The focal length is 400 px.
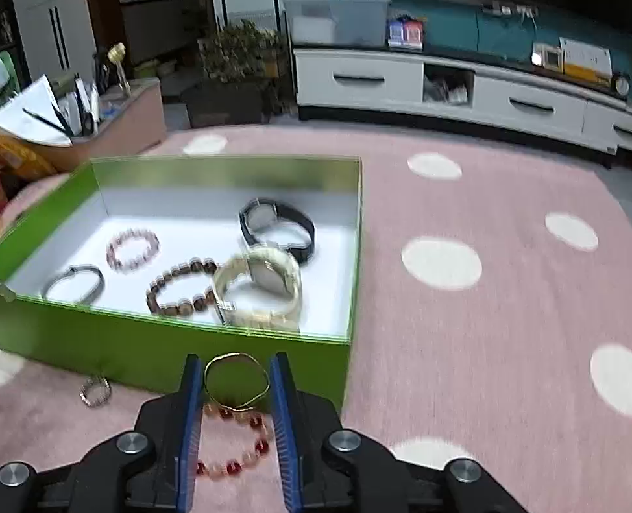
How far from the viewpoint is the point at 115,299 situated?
0.296 m

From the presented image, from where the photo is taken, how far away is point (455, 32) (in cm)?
174.1

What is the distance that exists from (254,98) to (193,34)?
246.9cm

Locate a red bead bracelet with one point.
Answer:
(233, 447)

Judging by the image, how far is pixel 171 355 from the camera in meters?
0.198

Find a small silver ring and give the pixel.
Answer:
[97, 393]

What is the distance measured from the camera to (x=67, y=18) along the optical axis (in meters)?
2.003

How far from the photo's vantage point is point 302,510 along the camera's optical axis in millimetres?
65

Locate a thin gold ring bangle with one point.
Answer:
[236, 382]

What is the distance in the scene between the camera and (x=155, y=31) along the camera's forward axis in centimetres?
287.0

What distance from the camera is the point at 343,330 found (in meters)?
0.275

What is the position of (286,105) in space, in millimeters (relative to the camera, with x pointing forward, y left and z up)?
(1993, 134, 793)

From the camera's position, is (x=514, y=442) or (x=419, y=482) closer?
(x=419, y=482)

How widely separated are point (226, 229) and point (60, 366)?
7.87 inches

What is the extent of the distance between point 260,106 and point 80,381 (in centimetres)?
168.1

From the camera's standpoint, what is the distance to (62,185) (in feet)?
1.043

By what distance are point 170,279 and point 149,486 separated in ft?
0.882

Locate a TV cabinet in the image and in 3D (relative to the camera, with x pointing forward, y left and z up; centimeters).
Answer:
(473, 96), at (163.9, -75.1, 71.9)

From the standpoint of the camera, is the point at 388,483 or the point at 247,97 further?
the point at 247,97

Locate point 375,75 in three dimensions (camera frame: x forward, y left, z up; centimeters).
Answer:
(168.5, -29.8, 81.8)

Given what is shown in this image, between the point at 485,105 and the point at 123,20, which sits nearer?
the point at 485,105
